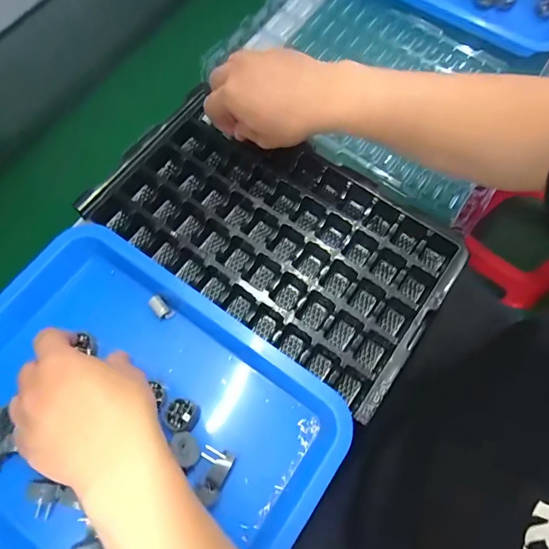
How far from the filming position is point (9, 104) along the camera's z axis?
213.3 centimetres

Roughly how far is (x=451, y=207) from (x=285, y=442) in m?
0.296

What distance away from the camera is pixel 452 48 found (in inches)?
19.75

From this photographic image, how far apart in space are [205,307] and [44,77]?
2.370m

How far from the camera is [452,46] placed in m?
0.501

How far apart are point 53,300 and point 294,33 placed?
44.7 cm

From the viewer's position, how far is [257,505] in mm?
340

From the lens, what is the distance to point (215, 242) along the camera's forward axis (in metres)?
0.425

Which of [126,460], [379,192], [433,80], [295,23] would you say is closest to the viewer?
[126,460]

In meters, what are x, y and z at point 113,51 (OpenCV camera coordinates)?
(-0.853, -1.182, 2.108)

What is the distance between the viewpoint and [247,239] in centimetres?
39.6

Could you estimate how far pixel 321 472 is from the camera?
333 mm

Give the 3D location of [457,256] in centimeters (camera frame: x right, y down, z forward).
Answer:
(17.8, -1.7, 38.5)

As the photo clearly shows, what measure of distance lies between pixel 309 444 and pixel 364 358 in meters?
0.095

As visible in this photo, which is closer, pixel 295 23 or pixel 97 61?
pixel 295 23

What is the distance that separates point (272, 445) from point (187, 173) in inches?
11.66

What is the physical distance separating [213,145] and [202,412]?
0.287 m

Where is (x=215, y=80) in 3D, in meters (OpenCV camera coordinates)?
(-0.060, -0.197, 0.402)

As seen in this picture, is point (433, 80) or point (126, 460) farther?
point (433, 80)

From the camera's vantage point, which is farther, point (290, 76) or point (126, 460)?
point (290, 76)

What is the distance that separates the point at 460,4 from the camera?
1.718 feet

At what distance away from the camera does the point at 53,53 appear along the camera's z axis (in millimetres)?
2062

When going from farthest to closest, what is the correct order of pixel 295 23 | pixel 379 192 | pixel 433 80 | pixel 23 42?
pixel 23 42, pixel 295 23, pixel 379 192, pixel 433 80
